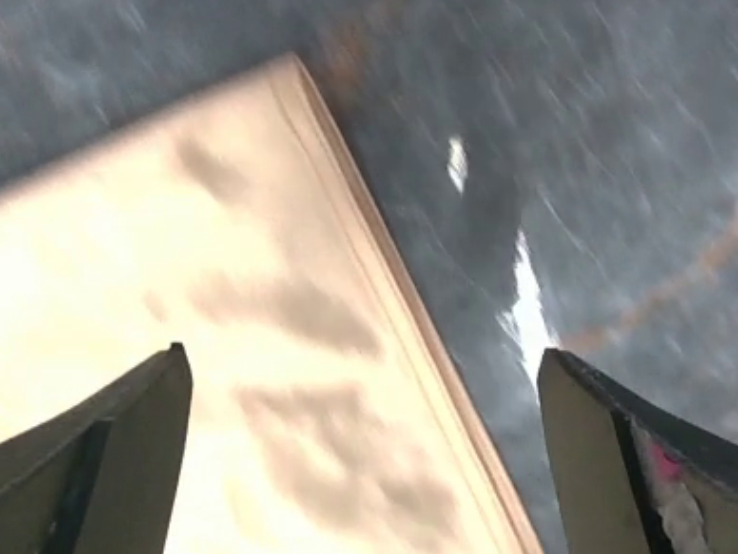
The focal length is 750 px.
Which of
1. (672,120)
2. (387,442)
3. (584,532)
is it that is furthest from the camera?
(387,442)

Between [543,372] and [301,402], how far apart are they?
0.09 meters

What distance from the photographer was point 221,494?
0.22 meters

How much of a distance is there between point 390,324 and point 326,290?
0.02 m

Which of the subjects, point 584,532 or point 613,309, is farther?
point 613,309

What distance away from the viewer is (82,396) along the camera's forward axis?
0.21 metres

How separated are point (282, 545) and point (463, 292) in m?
0.10

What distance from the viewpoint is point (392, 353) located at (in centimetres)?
20.8

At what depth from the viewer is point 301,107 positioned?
189mm

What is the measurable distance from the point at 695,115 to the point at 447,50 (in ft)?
0.21

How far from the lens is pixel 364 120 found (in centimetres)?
19.0

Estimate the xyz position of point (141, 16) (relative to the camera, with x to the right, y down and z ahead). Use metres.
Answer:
(-0.057, -0.065, 0.184)

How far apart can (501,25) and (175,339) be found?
4.73 inches

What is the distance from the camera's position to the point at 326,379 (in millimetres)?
211

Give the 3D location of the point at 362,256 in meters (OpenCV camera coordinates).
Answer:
(-0.002, -0.006, 0.200)

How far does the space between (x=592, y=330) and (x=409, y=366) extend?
0.05 m

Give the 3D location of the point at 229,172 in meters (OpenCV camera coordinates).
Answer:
(-0.036, -0.027, 0.194)

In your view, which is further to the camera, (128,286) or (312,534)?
(312,534)

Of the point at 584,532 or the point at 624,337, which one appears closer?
the point at 584,532

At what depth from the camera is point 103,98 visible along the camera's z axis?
189mm

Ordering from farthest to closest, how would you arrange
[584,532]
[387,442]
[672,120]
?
[387,442] → [672,120] → [584,532]

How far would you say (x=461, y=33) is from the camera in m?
0.18

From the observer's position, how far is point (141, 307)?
20.5cm
